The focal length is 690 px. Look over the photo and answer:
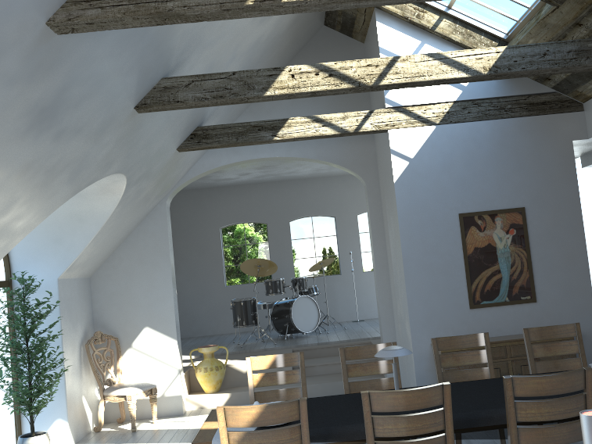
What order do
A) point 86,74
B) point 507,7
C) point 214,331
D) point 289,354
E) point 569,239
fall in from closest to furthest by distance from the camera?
point 86,74 < point 289,354 < point 507,7 < point 569,239 < point 214,331

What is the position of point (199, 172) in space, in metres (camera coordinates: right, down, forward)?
(-1.24, -0.64, 8.91)

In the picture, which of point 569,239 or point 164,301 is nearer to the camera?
point 569,239

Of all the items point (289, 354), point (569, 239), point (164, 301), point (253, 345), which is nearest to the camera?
point (289, 354)

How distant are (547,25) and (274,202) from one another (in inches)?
328

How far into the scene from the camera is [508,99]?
302 inches

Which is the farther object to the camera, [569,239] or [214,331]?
[214,331]

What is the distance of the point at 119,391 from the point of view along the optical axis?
8.08 meters

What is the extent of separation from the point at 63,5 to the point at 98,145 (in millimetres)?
2057

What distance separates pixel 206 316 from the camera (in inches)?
548

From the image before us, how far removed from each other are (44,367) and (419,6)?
553 cm

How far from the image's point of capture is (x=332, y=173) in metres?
13.6

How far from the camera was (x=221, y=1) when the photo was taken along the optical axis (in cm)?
371

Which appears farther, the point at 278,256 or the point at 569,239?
the point at 278,256

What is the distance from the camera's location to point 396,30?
25.3 ft

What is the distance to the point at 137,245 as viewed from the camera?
8848 mm

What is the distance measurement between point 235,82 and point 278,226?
8426mm

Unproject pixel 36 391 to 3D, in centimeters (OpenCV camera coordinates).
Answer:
(-256, 167, 695)

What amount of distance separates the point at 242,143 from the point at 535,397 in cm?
447

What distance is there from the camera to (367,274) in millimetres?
13956

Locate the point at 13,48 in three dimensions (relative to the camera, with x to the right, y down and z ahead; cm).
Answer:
(-147, -91, 365)

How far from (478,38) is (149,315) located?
5.16m

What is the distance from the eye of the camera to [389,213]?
8190 millimetres
